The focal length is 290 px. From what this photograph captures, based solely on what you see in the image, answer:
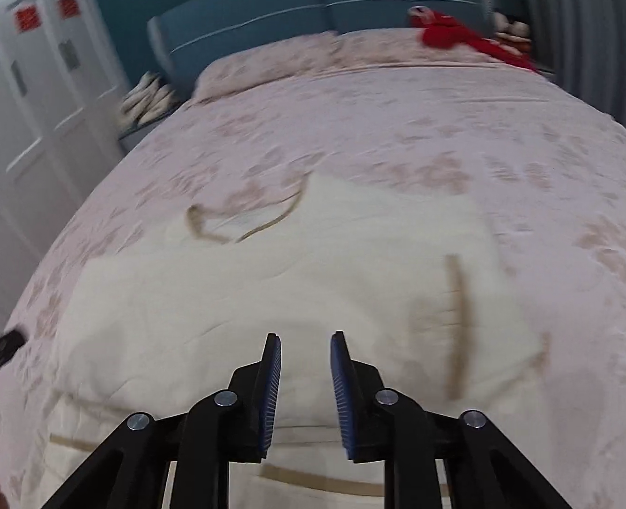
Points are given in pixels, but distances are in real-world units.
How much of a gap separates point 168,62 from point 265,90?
2.823 feet

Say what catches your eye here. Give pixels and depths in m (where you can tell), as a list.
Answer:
- pillows [266,66]: 1.049 m
- bed [444,111]: 0.540 m
- curtain [593,26]
- garment [256,294]: 0.265 m
- toy [458,35]

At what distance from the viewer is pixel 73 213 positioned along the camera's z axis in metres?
1.125

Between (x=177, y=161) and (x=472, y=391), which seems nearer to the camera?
(x=472, y=391)

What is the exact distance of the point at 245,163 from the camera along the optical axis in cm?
52.3

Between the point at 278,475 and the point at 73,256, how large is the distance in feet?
1.951

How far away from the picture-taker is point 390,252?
10.42 inches

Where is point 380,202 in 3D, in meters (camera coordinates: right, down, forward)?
(0.076, -0.059, 0.319)

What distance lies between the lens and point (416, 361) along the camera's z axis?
19.0cm

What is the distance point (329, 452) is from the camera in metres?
0.154

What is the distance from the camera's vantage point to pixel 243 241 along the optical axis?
32.6 centimetres

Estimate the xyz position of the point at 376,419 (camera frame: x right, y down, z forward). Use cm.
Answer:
(1.8, 4.5, 7.0)

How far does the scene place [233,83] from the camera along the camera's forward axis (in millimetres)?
1069

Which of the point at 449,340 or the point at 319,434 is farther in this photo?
the point at 449,340

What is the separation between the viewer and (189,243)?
13.72 inches

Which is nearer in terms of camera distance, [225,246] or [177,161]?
[225,246]

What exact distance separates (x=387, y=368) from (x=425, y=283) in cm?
8.4

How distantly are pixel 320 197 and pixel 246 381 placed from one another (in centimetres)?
26.8
